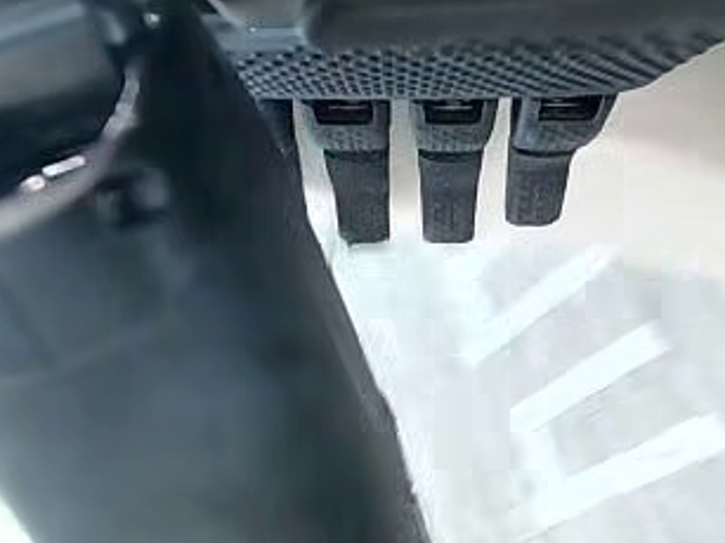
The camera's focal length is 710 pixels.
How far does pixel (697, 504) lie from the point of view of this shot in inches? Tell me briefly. Roughly 28.6 inches from the viewpoint.
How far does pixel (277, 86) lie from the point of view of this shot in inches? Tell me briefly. Roughly 3.4 inches from the viewpoint.
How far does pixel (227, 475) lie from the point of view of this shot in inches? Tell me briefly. Roughly 2.1 inches from the viewpoint.
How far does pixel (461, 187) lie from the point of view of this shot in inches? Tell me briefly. Roughly 5.5 inches from the viewpoint.
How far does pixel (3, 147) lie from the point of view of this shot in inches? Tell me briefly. Roughly 2.0 inches from the viewpoint.
